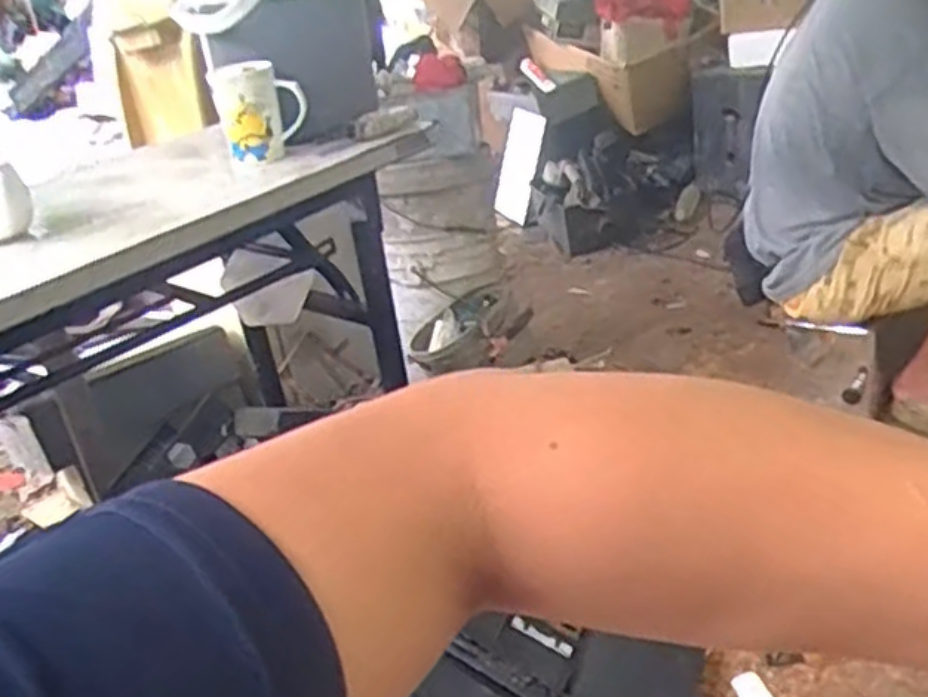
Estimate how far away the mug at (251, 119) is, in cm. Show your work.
Edges: (248, 61), (277, 159)
Physical span ≈ 13.1 cm
Span in the image = √((277 - 248)² + (159 - 61)²) = 102 px
Focal length ≈ 880 px
Depth = focal length × physical span / span in the image = 880 × 13.1 / 102 = 113.0 cm
